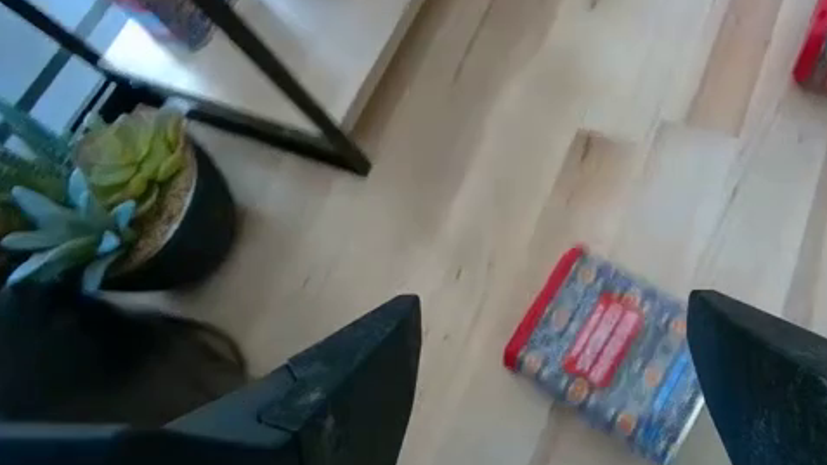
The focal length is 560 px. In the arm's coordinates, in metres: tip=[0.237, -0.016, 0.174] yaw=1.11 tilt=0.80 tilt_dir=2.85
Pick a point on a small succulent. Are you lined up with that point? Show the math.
Small succulent: pixel (132, 151)
Where the gripper would land if lowered vertically: (580, 405)
Offset right in the picture ≈ -0.225 m
Offset up in the picture ≈ 0.129 m
Picture right, in the arm's axes = (cos(yaw), sin(yaw)) = (cos(1.11), sin(1.11)) = (0.445, 0.896)
Picture up, in the arm's axes = (-sin(yaw), cos(yaw)) = (-0.896, 0.445)
Move = offset right · picture right + offset up · picture up = -0.225 · (0.445, 0.896) + 0.129 · (-0.896, 0.445) = (-0.216, -0.144) m
Goal = tip + move = (0.237, -0.016) + (-0.216, -0.144) = (0.021, -0.160) m
Distance to move = √((-0.216)² + (-0.144)²) = 0.260 m
Lined up (within 0.02 m)? 0.260 ≥ 0.02, so no
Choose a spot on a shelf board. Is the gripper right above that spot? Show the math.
Shelf board: pixel (328, 4)
Where the gripper would land if lowered vertically: (580, 405)
Offset right in the picture ≈ -0.141 m
Offset up in the picture ≈ 0.241 m
Picture right, in the arm's axes = (cos(yaw), sin(yaw)) = (cos(1.11), sin(1.11)) = (0.445, 0.896)
Picture up, in the arm's axes = (-sin(yaw), cos(yaw)) = (-0.896, 0.445)
Move = offset right · picture right + offset up · picture up = -0.141 · (0.445, 0.896) + 0.241 · (-0.896, 0.445) = (-0.279, -0.019) m
Goal = tip + move = (0.237, -0.016) + (-0.279, -0.019) = (-0.042, -0.035) m
Distance to move = √((-0.279)² + (-0.019)²) = 0.280 m
Lined up (within 0.02 m)? 0.280 ≥ 0.02, so no
